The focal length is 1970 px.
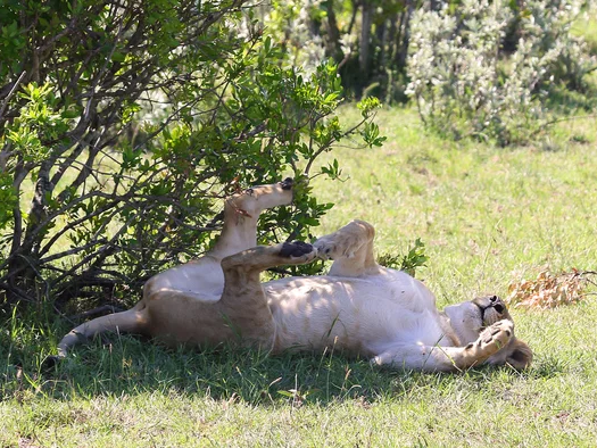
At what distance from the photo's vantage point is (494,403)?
26.8 ft

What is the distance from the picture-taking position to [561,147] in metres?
19.9

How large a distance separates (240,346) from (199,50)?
1846 mm

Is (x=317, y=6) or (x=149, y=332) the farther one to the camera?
(x=317, y=6)

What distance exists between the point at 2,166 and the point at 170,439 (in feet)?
6.46

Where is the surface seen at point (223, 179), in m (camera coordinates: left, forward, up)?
(0.40, 10.42, 0.24)

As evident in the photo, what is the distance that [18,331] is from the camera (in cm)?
934

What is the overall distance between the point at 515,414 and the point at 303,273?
3.15m

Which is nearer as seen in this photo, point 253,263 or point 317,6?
point 253,263

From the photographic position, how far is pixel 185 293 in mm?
9175

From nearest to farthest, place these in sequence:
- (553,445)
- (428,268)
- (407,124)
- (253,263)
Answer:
1. (553,445)
2. (253,263)
3. (428,268)
4. (407,124)

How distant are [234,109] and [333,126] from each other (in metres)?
0.63

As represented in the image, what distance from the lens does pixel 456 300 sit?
11565mm

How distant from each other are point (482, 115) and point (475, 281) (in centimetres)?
824

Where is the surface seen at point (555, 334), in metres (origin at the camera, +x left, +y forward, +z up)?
(-1.34, 10.24, -0.58)

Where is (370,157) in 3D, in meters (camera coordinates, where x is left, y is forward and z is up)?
(-0.72, 19.72, 0.67)

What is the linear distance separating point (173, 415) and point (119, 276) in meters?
2.90

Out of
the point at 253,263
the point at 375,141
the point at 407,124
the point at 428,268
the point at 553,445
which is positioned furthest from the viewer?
the point at 407,124

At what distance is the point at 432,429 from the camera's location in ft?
24.8

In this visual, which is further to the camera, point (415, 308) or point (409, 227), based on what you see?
point (409, 227)

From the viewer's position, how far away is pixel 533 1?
72.3ft

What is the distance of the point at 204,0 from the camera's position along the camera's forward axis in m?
10.5

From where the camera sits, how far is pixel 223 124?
35.3 feet
